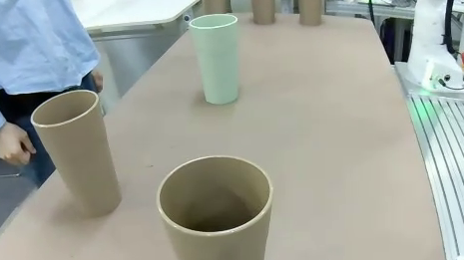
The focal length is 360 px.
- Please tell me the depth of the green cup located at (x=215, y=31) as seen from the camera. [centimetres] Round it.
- Around 59 cm.
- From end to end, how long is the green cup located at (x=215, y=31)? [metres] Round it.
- Around 0.17 m.
